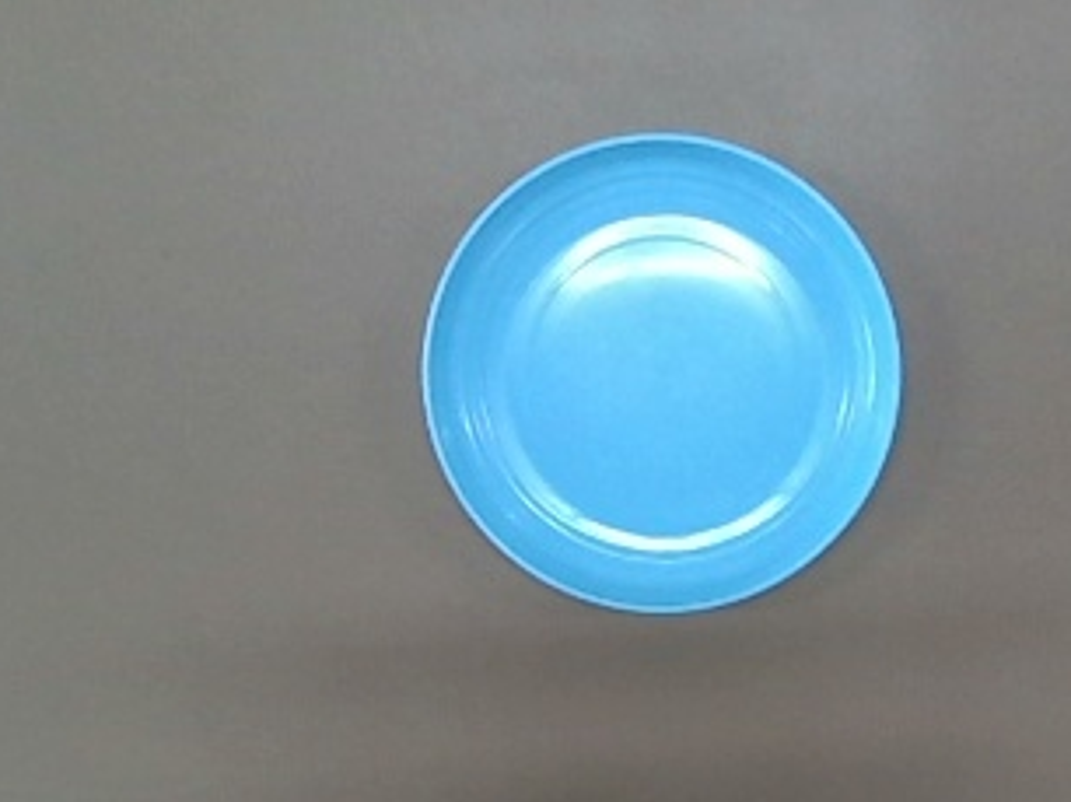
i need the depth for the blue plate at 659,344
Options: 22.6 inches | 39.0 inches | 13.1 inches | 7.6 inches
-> 22.6 inches
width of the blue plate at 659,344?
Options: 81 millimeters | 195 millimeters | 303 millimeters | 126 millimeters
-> 195 millimeters
